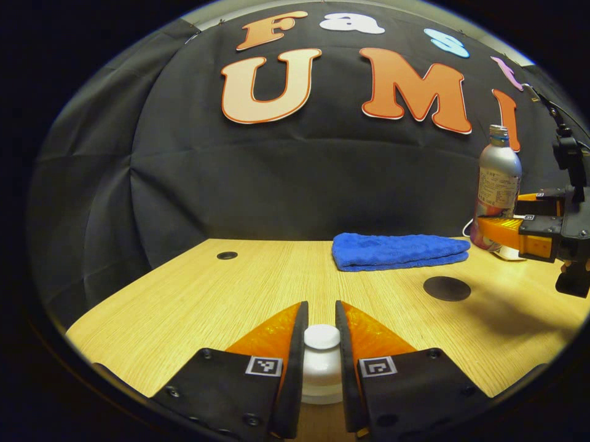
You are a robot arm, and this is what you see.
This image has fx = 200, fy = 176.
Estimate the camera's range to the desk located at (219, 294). 0.286 meters
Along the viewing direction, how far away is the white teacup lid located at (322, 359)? 0.079 meters
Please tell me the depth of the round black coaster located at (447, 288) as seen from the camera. 0.250 meters
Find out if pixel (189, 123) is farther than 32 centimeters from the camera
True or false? true
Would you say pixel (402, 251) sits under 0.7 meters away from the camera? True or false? true
